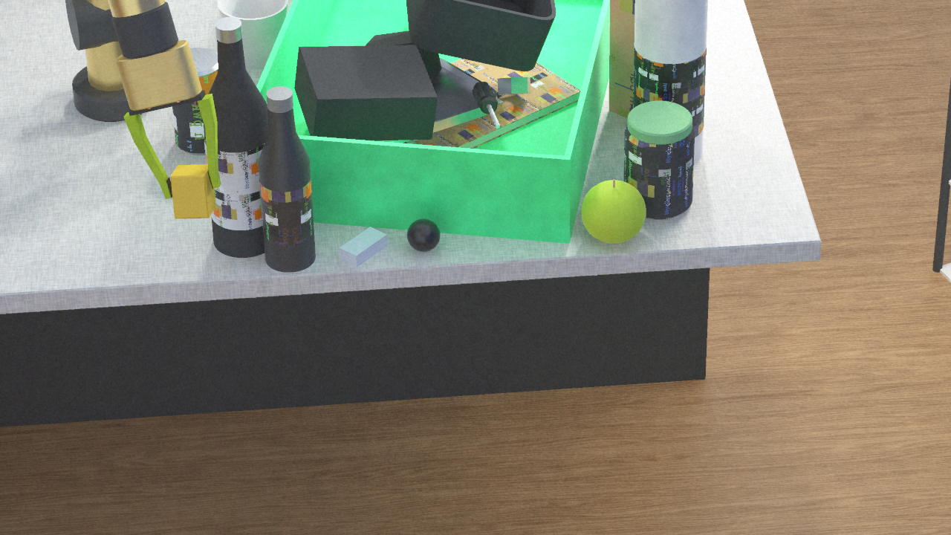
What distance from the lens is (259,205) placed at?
3.380 meters

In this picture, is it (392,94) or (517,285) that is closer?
(392,94)

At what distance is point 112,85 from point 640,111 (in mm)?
695

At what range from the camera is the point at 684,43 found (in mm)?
3444

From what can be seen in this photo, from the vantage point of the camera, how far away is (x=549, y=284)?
4.428m

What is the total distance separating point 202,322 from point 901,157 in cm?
137.2

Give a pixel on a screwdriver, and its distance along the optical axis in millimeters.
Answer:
(486, 100), 3504 millimeters

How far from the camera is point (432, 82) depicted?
364.7 cm

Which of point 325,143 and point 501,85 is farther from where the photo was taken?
point 501,85

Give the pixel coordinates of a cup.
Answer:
(256, 26)

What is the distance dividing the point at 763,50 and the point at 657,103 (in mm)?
1959

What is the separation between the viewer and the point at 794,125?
515.6 cm

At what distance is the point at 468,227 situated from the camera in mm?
3438

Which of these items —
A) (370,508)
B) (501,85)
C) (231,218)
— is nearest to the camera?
(231,218)

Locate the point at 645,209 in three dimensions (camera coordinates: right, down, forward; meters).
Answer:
(0.201, -0.068, 3.408)

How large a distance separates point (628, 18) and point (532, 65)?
0.133m

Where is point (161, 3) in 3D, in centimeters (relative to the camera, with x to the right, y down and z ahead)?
(-34.6, -29.1, 316.7)

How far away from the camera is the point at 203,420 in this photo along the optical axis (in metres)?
4.501

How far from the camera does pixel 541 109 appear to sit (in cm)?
363.8
